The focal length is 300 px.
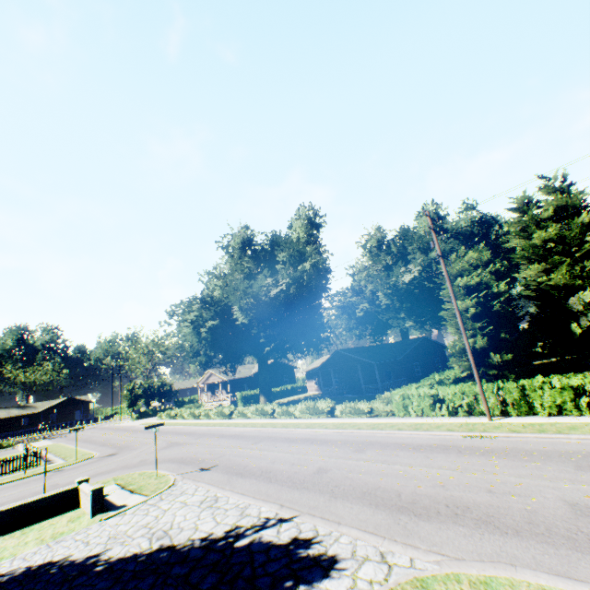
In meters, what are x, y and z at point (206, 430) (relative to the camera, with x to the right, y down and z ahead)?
(-8.28, 12.78, 27.73)

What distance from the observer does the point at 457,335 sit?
27.3 m

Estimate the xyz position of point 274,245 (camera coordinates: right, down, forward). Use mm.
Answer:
(-2604, -6191, 37031)

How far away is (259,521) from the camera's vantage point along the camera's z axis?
28.1ft

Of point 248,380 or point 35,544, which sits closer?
point 35,544

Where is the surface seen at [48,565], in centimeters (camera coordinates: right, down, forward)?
(-684, 750, 818)

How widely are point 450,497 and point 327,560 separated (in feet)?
13.4

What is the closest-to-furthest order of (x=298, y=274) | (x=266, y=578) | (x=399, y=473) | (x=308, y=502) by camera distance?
(x=266, y=578), (x=308, y=502), (x=399, y=473), (x=298, y=274)

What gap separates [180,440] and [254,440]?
8.86 m

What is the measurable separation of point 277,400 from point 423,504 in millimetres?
41273

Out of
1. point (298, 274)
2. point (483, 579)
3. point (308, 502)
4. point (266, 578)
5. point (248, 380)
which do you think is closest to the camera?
point (483, 579)

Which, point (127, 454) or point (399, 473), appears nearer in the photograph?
point (399, 473)

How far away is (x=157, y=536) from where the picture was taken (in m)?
8.73

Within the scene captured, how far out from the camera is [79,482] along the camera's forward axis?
13.0 meters

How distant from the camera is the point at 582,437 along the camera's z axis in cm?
1095

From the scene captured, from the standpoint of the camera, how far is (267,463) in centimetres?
1427

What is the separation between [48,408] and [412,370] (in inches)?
3143

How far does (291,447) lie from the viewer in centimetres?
1650

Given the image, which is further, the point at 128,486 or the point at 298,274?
the point at 298,274

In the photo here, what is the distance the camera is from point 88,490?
11805mm

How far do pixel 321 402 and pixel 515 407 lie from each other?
44.0 feet

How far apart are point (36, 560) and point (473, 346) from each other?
29324 mm

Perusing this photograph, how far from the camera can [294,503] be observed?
941 cm
